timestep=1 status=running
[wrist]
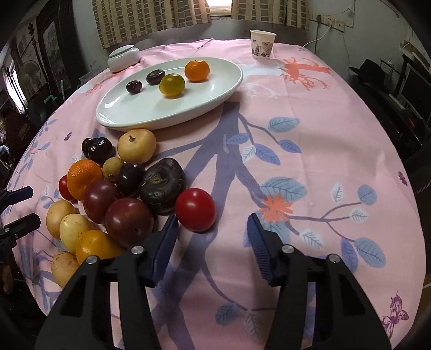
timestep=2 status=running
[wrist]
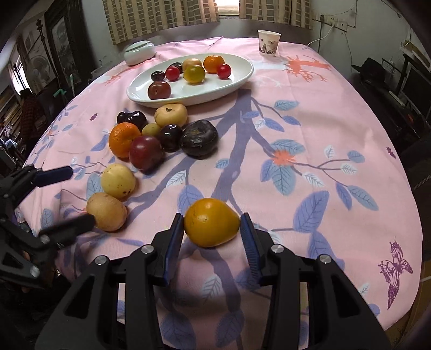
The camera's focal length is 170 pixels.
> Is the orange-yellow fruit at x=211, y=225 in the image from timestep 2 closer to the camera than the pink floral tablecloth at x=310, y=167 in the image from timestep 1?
yes
